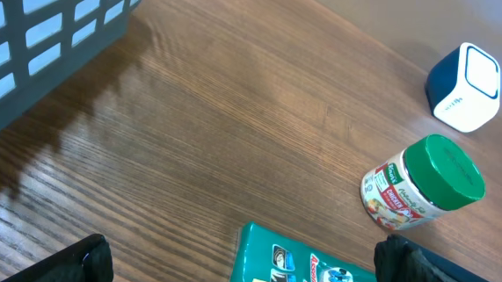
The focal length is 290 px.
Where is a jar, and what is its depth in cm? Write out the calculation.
Location: (427, 182)
Endpoints: (404, 149), (434, 217)
Size in the image = sqrt((434 - 404)**2 + (217 - 149)**2) = 74 px
Actual size ~ 6.4 cm
Depth = focal length * actual size / size in the image = 290 * 6.4 / 74 = 25.1 cm
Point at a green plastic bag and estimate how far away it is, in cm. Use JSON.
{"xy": [285, 275], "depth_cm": 19.8}
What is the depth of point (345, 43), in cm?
49.0
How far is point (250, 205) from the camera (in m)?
0.242
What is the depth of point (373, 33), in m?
0.560
